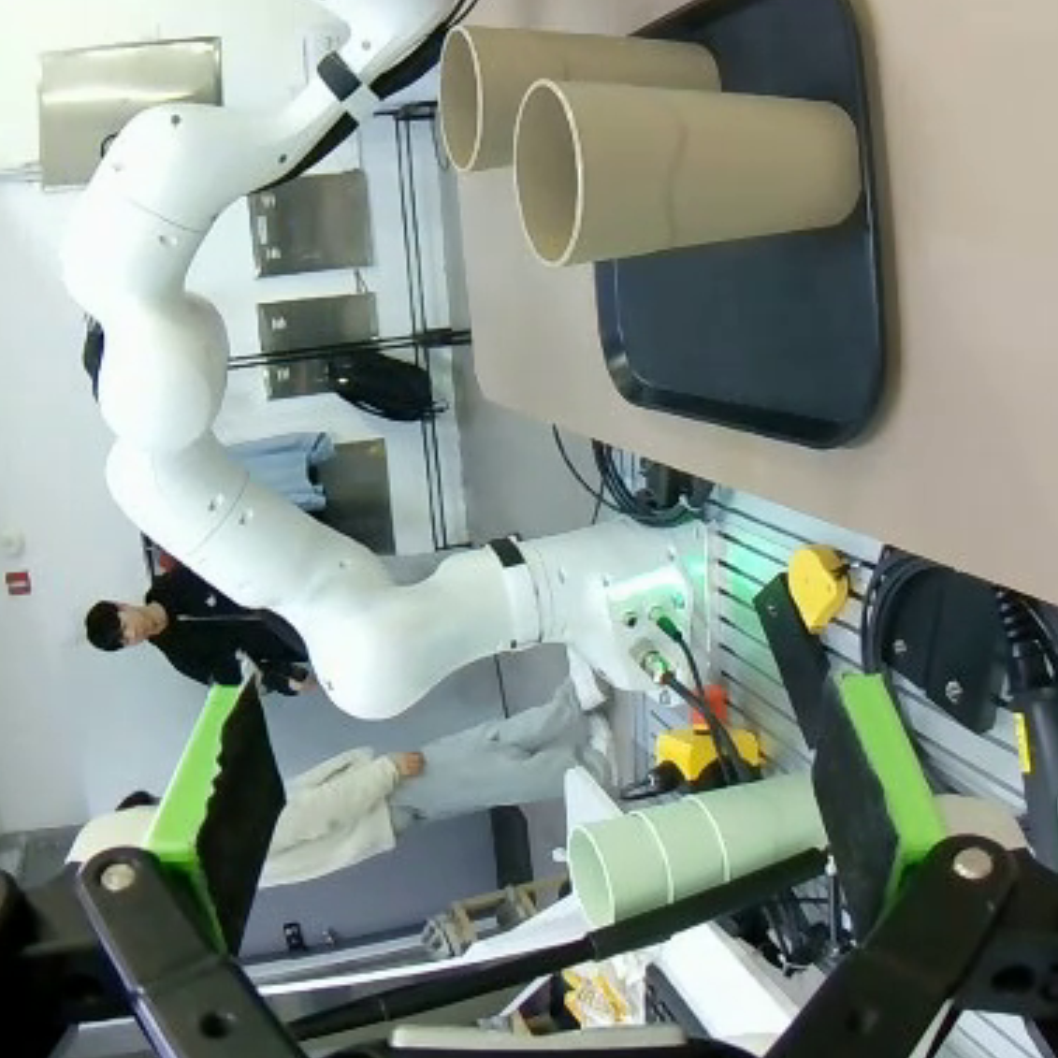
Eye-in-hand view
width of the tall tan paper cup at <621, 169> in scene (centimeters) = 7
